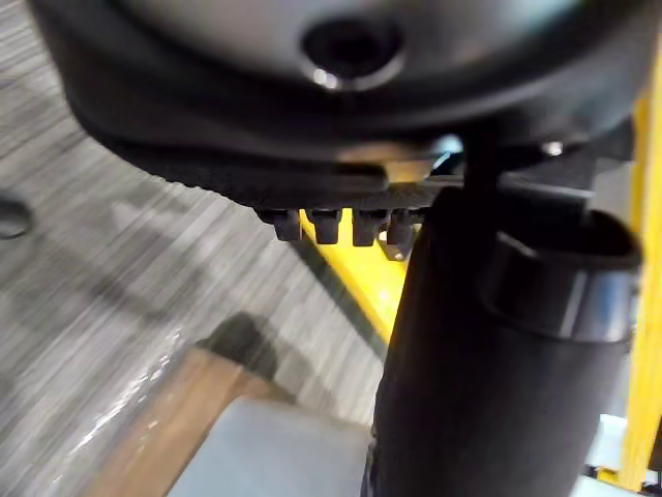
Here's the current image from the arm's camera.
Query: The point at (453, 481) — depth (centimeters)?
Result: Its depth is about 5.9 centimeters.
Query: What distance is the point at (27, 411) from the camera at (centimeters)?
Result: Close to 47.9 centimeters.
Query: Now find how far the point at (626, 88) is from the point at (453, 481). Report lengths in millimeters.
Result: Approximately 73 millimeters.
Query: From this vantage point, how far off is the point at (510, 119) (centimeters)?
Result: I'd estimate 4.7 centimeters.
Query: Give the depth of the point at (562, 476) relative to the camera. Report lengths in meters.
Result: Maybe 0.054 meters.
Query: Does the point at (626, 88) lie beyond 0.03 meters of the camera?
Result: Yes
